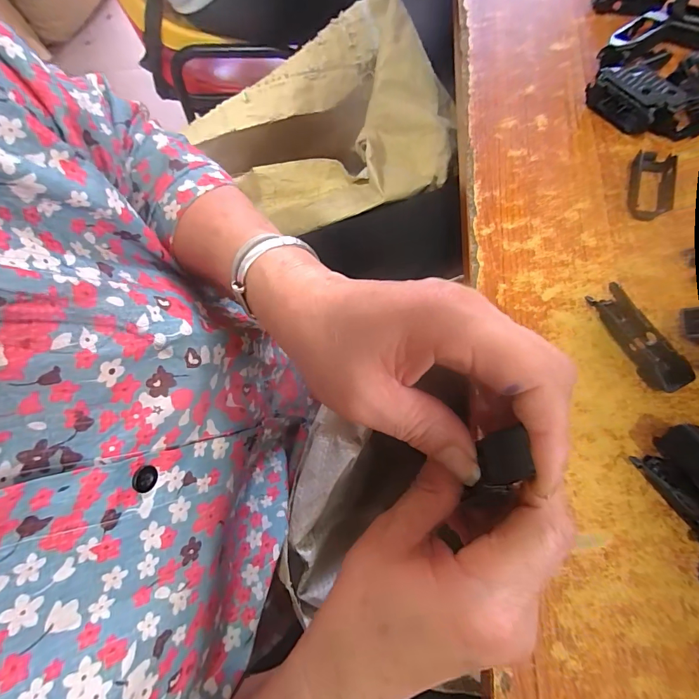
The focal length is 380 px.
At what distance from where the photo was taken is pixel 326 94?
471mm

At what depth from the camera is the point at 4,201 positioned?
0.150 meters

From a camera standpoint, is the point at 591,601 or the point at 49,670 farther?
the point at 591,601

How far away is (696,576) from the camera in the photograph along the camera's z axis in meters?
0.196

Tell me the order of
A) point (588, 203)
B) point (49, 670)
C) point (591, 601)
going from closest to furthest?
point (49, 670)
point (591, 601)
point (588, 203)

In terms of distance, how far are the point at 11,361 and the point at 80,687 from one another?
0.409ft

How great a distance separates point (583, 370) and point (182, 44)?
2.533ft

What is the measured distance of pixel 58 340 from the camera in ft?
0.473

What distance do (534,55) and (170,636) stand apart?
44.6 cm

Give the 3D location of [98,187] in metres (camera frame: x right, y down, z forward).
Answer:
(-0.119, -0.077, 0.181)

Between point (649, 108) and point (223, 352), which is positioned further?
point (649, 108)

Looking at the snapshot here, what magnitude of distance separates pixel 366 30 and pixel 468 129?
11.66 inches

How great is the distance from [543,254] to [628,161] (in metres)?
0.095

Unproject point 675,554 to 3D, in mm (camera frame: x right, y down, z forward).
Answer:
(170, 107, 200)

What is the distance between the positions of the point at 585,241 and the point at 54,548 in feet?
1.071

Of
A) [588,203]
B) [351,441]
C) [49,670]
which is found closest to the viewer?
[49,670]

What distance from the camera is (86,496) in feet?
0.505

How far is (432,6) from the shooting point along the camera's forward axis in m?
0.543

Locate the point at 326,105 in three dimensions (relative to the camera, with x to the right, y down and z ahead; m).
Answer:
(-0.029, -0.304, 0.477)

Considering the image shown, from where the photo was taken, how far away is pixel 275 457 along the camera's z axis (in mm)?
326

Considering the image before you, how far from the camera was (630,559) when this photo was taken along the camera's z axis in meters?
0.201

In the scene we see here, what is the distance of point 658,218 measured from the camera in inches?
9.92

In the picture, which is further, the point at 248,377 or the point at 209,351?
the point at 248,377
